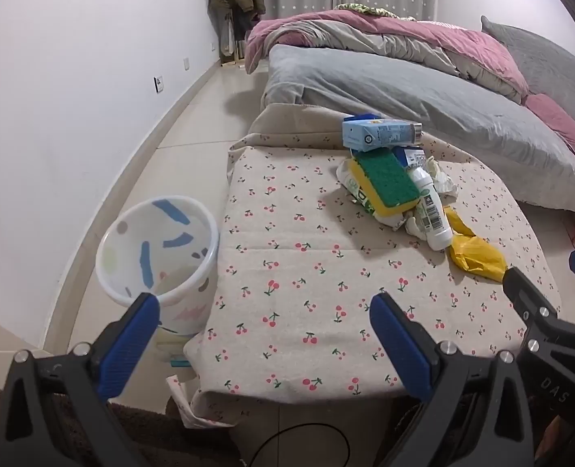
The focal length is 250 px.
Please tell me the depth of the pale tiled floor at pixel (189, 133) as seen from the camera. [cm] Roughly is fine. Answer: Roughly 111 centimeters
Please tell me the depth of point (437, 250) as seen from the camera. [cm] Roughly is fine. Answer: Roughly 29 centimeters
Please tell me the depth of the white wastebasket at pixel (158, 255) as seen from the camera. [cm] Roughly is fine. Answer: Roughly 42 centimeters
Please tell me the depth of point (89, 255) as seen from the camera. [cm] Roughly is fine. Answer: Roughly 58 centimeters
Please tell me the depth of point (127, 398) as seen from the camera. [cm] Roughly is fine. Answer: Roughly 39 centimeters
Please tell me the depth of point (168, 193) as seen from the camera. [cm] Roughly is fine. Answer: Roughly 82 centimeters
